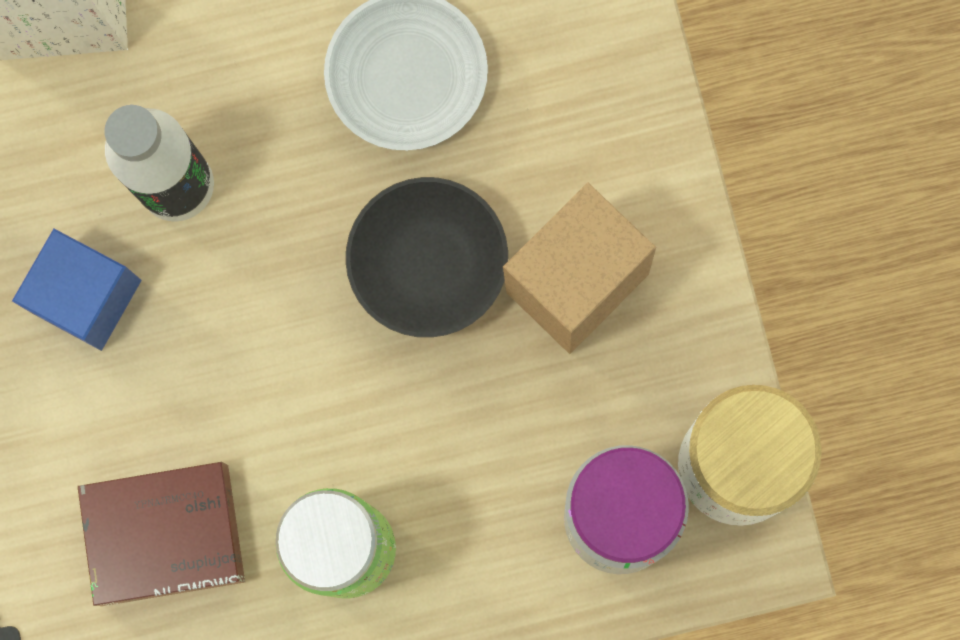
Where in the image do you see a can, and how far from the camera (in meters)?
(749, 455), 1.139 meters

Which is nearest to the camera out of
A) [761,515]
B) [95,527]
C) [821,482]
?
[761,515]

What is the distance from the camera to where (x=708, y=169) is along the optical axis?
1.276 metres

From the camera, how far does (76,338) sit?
1.274 metres

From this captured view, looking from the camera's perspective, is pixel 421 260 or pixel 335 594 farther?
pixel 421 260

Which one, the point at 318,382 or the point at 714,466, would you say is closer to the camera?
the point at 714,466

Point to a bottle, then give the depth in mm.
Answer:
(157,162), 1170 mm

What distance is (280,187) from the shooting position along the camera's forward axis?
1.284m

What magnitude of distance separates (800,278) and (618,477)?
99.0 centimetres

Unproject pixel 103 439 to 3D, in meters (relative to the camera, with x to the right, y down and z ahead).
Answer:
(-0.234, 0.074, 1.264)

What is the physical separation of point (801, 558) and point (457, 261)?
0.279m

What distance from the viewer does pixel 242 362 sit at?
126.8 centimetres

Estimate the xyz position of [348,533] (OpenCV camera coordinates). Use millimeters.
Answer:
(-73, 118, 1123)

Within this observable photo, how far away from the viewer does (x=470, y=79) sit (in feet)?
4.199

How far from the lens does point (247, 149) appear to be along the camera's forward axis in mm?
1288

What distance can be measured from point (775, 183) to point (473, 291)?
2.865 feet

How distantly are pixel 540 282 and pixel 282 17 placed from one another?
0.268m

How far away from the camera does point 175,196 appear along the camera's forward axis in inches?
48.11

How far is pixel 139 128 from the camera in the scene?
45.20 inches
